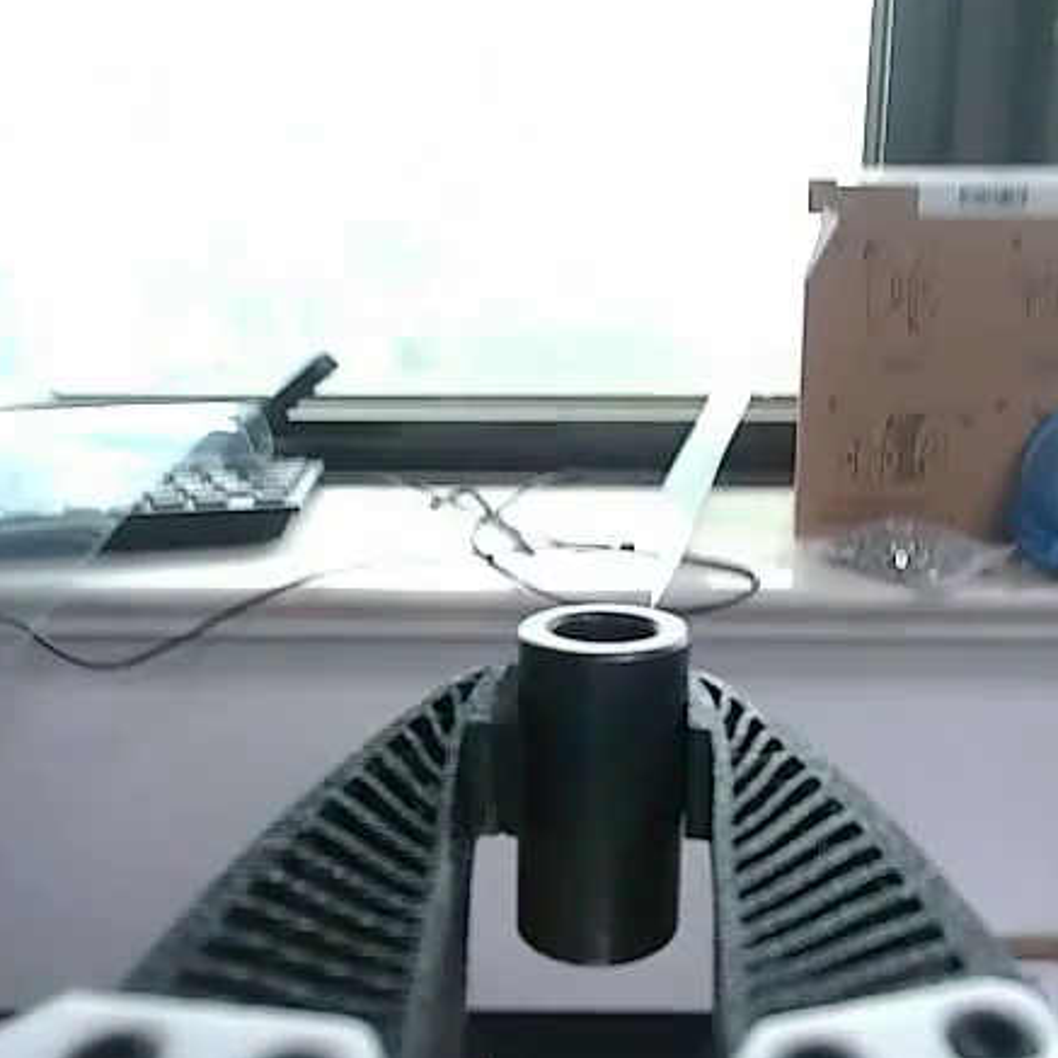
Find the true width of the black sleeve at [601, 795]. Answer: about 19 mm
Need the black sleeve at [601, 795]'s length. Answer: about 42 mm
Work out whether the black sleeve at [601, 795] or the keyboard at [209, 492] is the more distant one. Answer: the keyboard
